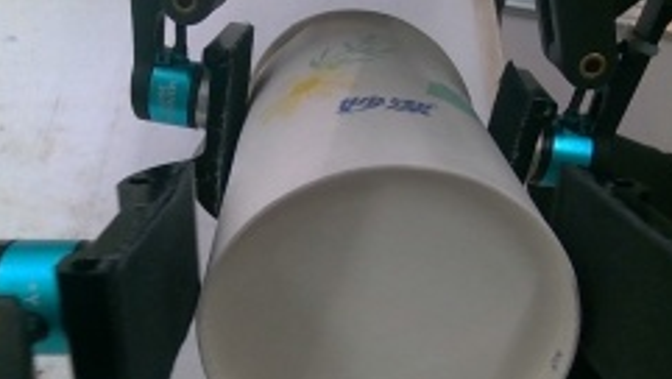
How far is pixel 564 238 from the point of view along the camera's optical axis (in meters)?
0.10

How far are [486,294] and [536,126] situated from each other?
2.63 inches

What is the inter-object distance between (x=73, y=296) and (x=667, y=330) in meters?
0.07

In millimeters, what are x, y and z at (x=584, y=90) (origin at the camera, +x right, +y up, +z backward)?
(51, 20, -126)

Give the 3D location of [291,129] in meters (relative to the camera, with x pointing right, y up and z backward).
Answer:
(-0.006, 0.008, -0.085)

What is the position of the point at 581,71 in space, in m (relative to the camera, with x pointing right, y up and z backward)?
(0.048, 0.023, -0.121)

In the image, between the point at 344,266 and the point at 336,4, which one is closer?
the point at 344,266

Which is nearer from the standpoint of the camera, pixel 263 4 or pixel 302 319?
pixel 302 319

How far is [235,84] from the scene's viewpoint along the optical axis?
0.439 ft

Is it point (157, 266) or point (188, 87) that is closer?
point (157, 266)

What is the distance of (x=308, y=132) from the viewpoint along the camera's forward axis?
0.267 feet

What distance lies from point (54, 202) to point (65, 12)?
0.309 feet

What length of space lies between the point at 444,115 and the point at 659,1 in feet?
0.21

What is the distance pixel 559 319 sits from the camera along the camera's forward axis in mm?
78

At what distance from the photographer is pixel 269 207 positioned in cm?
7.1

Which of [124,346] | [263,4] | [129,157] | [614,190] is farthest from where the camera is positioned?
[263,4]

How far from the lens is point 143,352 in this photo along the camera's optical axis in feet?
0.26

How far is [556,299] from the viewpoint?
0.253 ft

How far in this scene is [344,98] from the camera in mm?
87

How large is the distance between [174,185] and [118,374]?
0.03 m

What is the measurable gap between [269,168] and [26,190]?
15.8cm

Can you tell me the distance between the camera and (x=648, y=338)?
0.261 feet

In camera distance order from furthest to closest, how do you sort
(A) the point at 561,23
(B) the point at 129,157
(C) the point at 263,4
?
(C) the point at 263,4 > (B) the point at 129,157 > (A) the point at 561,23
